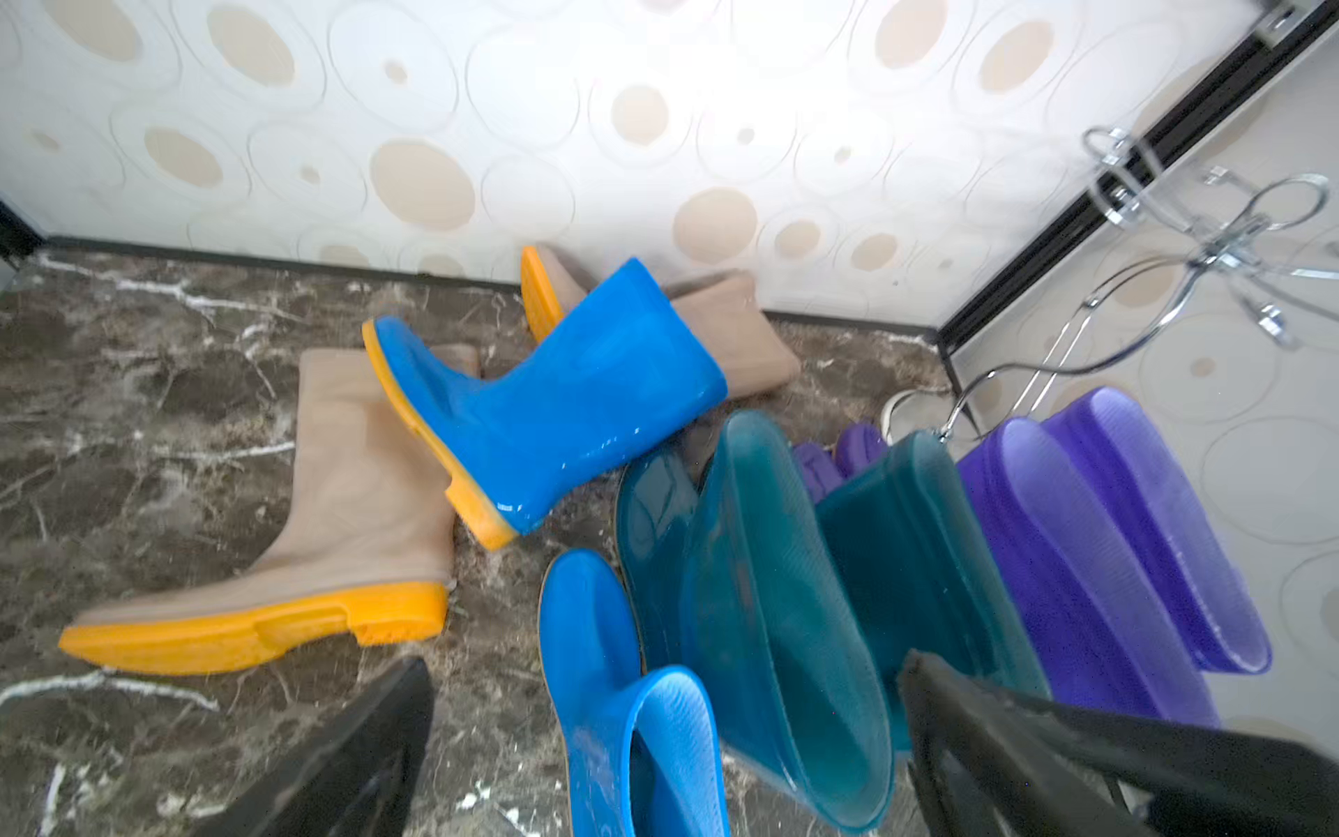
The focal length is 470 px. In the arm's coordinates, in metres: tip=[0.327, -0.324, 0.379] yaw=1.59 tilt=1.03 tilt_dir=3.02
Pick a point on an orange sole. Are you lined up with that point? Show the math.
Orange sole: at (388, 614)
Going straight down, the gripper lands at: (567, 709)
Offset right in the picture ≈ -0.141 m
Offset up in the picture ≈ 0.058 m
Picture right, in the arm's axes = (cos(yaw), sin(yaw)) = (cos(1.59), sin(1.59)) = (-0.019, 1.000)
Picture up, in the arm's axes = (-sin(yaw), cos(yaw)) = (-1.000, -0.019)
Move = offset right × picture right + offset up × picture up = -0.141 × (-0.019, 1.000) + 0.058 × (-1.000, -0.019) = (-0.055, -0.142) m
New position = tip + move = (0.327, -0.324) + (-0.055, -0.142) = (0.272, -0.466) m
Length of the move = √((-0.055)² + (-0.142)²) = 0.152 m
Lined up (within 0.02 m)? 0.152 ≥ 0.02, so no
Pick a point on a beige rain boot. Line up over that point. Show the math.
Beige rain boot: at (356, 568)
Going straight down, the gripper lands at: (567, 709)
Offset right in the picture ≈ -0.173 m
Offset up in the picture ≈ 0.089 m
Picture right, in the arm's axes = (cos(yaw), sin(yaw)) = (cos(1.59), sin(1.59)) = (-0.019, 1.000)
Picture up, in the arm's axes = (-sin(yaw), cos(yaw)) = (-1.000, -0.019)
Move = offset right × picture right + offset up × picture up = -0.173 × (-0.019, 1.000) + 0.089 × (-1.000, -0.019) = (-0.086, -0.175) m
New position = tip + move = (0.327, -0.324) + (-0.086, -0.175) = (0.241, -0.499) m
Length of the move = √((-0.086)² + (-0.175)²) = 0.195 m
Already lined up (within 0.02 m)? 0.195 ≥ 0.02, so no
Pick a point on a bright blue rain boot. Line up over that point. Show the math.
Bright blue rain boot: at (621, 376)
Going straight down, the gripper lands at: (567, 709)
Offset right in the picture ≈ 0.021 m
Offset up in the picture ≈ 0.265 m
Picture right, in the arm's axes = (cos(yaw), sin(yaw)) = (cos(1.59), sin(1.59)) = (-0.019, 1.000)
Picture up, in the arm's axes = (-sin(yaw), cos(yaw)) = (-1.000, -0.019)
Move = offset right × picture right + offset up × picture up = 0.021 × (-0.019, 1.000) + 0.265 × (-1.000, -0.019) = (-0.265, 0.016) m
New position = tip + move = (0.327, -0.324) + (-0.265, 0.016) = (0.062, -0.308) m
Length of the move = √((-0.265)² + 0.016²) = 0.265 m
Already lined up (within 0.02 m)? 0.265 ≥ 0.02, so no
